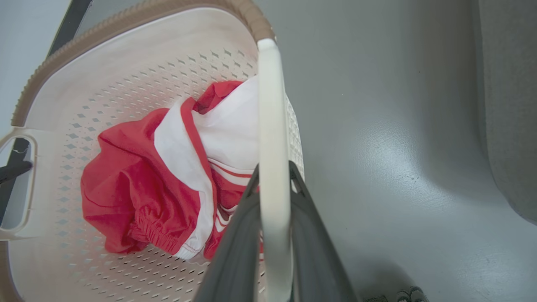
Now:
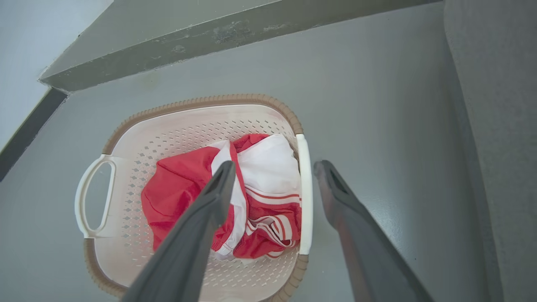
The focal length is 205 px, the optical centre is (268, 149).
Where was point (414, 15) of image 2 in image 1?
out of view
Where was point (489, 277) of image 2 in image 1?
[470, 68]
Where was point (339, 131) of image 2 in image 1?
out of view
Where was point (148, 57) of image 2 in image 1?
out of view
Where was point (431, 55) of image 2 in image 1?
out of view
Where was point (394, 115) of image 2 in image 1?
out of view
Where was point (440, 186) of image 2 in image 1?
[434, 9]
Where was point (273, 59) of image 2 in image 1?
out of view
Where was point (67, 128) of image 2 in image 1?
hidden
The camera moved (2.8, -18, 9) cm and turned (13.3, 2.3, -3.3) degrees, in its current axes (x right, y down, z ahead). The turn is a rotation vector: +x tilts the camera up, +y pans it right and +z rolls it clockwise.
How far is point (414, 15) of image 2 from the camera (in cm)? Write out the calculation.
Match in image 1: out of view, so can't triangulate
Estimated depth: about 35.0 cm
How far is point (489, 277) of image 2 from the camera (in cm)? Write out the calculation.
Match in image 1: (470, 68)
Lens distortion: too large to triangulate
Estimated depth: about 21.8 cm
